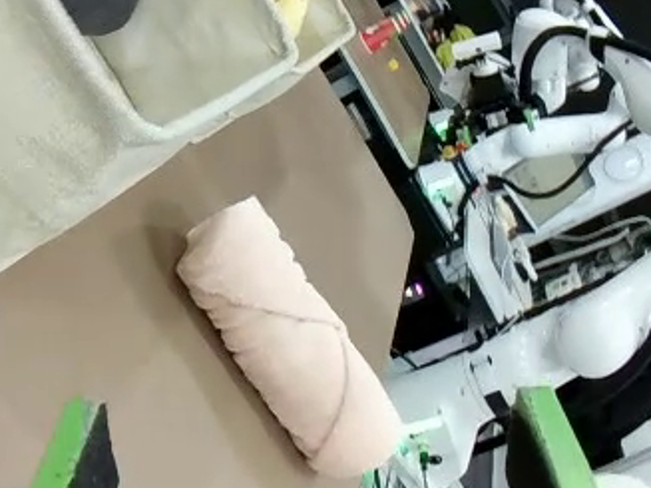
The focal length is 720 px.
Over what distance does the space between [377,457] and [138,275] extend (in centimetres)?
21.1

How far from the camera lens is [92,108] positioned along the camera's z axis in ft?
0.818

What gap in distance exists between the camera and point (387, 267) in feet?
3.064

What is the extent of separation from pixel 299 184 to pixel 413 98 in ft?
6.175

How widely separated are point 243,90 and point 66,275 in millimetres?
143

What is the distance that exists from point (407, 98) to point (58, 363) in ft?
7.314

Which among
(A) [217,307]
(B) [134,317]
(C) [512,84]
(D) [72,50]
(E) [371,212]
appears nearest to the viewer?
(D) [72,50]

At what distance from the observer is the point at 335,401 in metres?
0.489

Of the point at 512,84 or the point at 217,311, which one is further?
the point at 512,84

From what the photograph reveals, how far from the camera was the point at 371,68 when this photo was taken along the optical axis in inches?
83.88

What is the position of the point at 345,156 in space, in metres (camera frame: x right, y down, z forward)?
(0.028, -0.122, 1.002)

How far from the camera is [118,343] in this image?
1.313ft

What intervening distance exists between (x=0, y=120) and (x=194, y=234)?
23.2 cm

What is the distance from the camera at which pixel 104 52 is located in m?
0.515

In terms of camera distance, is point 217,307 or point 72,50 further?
point 217,307

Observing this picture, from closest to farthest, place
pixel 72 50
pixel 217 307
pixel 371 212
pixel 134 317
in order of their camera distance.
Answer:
pixel 72 50, pixel 134 317, pixel 217 307, pixel 371 212

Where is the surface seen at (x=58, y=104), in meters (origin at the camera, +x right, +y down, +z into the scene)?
(-0.098, -0.051, 0.250)

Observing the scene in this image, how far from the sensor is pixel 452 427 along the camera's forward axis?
1.034 m

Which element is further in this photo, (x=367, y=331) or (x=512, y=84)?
(x=512, y=84)

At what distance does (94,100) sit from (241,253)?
0.232 m

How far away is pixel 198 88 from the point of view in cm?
52.0

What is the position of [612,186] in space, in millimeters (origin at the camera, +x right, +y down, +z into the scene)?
(1805, -349, 4304)

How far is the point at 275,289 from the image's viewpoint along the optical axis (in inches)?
18.90
